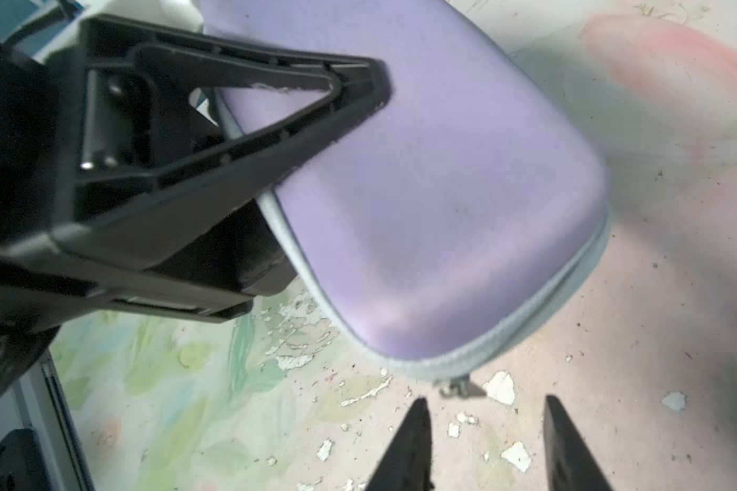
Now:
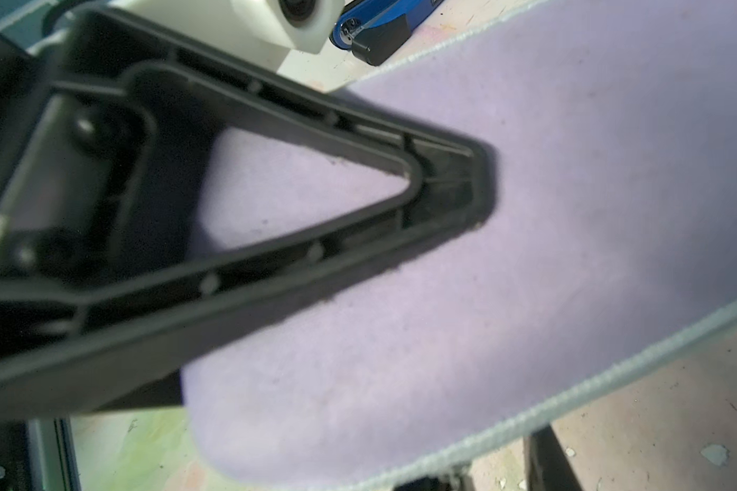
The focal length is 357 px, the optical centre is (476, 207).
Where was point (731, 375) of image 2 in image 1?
[686, 327]
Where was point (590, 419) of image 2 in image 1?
[561, 386]
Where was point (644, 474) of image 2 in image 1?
[612, 428]
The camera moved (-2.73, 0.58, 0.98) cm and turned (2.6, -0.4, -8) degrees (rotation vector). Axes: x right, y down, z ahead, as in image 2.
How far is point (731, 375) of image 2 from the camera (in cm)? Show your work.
In image 1: (686, 327)
Lens distortion: small, but non-square pixels can throw off triangulation
Estimated depth ~ 20.0 cm
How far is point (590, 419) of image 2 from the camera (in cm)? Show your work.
In image 1: (561, 386)
Lens distortion: small, but non-square pixels can throw off triangulation
Estimated depth ~ 20.3 cm
